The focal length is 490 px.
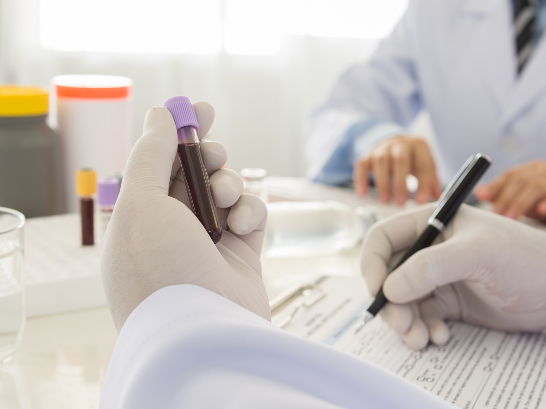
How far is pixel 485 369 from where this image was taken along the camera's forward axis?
14.5 inches

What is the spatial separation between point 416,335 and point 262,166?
1415mm

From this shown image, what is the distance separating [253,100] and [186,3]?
1.26 feet

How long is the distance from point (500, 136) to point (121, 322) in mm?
1035

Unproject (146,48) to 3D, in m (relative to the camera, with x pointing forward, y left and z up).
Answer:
(1.46, 0.38, 0.46)

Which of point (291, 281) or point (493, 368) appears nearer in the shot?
point (493, 368)

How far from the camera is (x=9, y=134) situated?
65 centimetres

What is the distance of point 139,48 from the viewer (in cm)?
145

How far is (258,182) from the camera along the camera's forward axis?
0.67m

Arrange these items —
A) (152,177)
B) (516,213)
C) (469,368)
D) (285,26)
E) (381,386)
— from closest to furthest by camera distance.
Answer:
(381,386), (152,177), (469,368), (516,213), (285,26)

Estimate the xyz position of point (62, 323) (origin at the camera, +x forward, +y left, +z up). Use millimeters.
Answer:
(457, 195, -110)

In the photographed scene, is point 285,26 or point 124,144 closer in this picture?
point 124,144

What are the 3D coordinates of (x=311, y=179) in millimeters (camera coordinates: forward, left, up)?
(954, -75, 49)

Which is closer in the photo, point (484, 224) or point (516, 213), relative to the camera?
point (484, 224)

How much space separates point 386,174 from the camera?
31.8 inches

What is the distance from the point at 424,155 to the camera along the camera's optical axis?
0.83 m

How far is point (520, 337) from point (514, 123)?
2.51 feet

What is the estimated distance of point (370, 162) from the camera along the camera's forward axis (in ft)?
2.79

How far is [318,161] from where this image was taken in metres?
0.99

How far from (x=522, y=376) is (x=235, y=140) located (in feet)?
4.71

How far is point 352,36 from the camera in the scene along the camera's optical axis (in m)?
1.84

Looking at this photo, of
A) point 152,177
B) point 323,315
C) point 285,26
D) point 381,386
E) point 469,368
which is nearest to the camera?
point 381,386

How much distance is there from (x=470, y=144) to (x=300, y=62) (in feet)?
2.54
